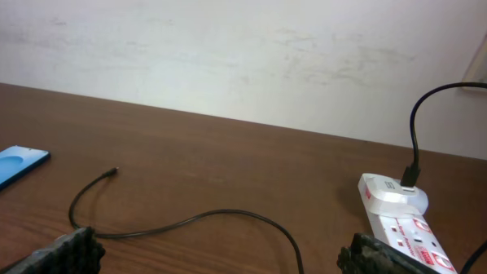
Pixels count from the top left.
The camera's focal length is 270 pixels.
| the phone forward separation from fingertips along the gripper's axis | 10 inches. |
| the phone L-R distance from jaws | Left by 13 inches. |
